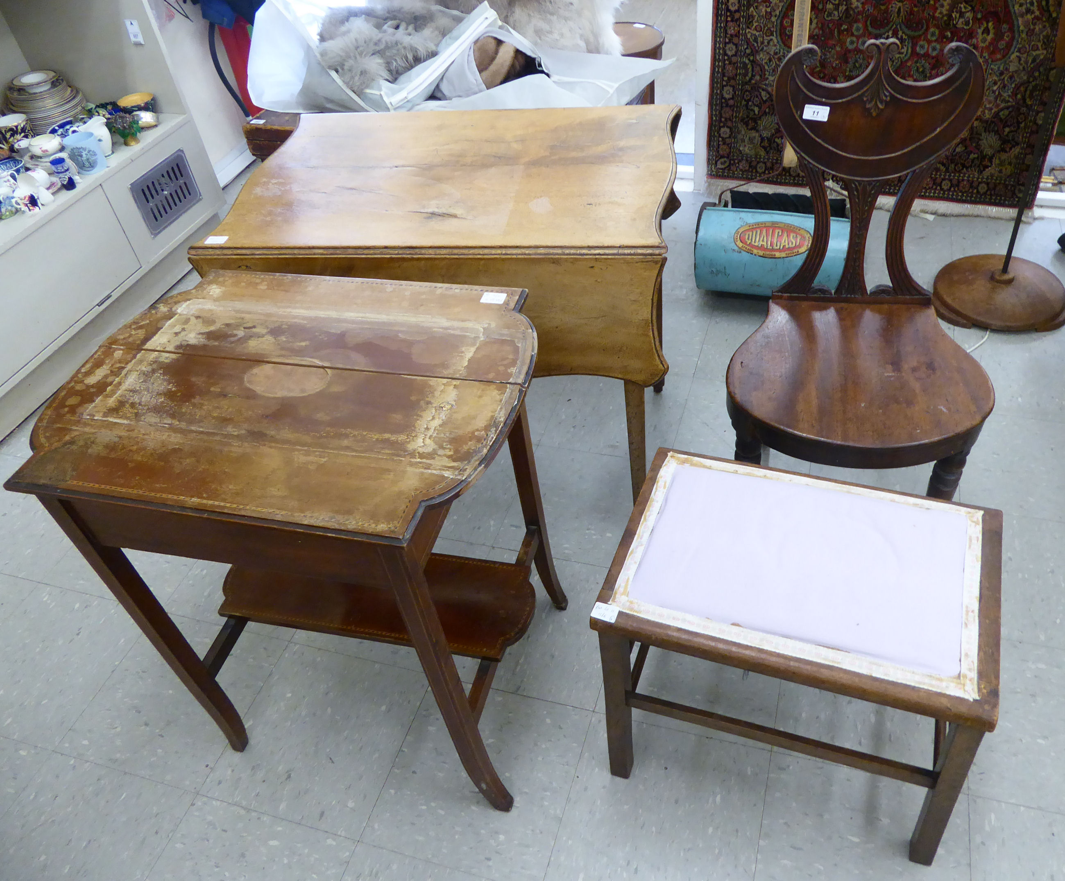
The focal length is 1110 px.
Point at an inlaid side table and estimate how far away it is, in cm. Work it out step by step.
Location: (483, 220)
Opposite edges: (252, 177), (661, 258)
Apparent size = √((661 − 252)² + (258 − 177)²) = 417 px
Actual size ≈ 69.6 cm
Distance from the camera = focal length × actual size ÷ apparent size = 1110 × 69.6 ÷ 417 = 185.3 cm
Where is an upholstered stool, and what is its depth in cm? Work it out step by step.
Location: (812, 610)
Opposite edges: (620, 552), (997, 664)
Apparent size = √((997 − 620)² + (664 − 552)²) = 393 px
Actual size ≈ 52.5 cm
Distance from the camera = focal length × actual size ÷ apparent size = 1110 × 52.5 ÷ 393 = 148.3 cm
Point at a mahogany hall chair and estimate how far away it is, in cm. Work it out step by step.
Location: (854, 330)
Opposite edges: (851, 465), (880, 43)
Apparent size = √((880 − 851)² + (465 − 43)²) = 423 px
Actual size ≈ 68.0 cm
Distance from the camera = focal length × actual size ÷ apparent size = 1110 × 68.0 ÷ 423 = 178.4 cm
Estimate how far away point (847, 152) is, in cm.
182.5
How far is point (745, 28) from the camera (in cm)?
269.7
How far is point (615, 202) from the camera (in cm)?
180.1
